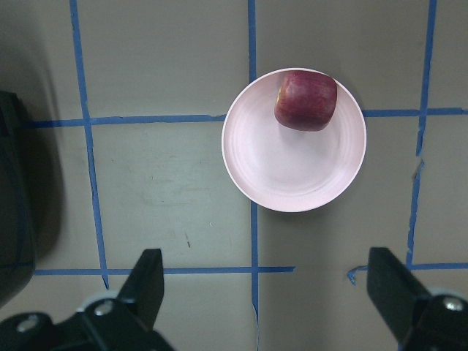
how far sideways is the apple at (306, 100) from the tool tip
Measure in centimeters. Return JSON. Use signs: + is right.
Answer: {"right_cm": 6.1}
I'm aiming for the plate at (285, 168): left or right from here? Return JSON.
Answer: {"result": "right"}
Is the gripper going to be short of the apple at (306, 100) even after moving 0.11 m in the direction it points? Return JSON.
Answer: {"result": true}
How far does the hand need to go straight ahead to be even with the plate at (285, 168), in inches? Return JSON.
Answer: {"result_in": 13.4}
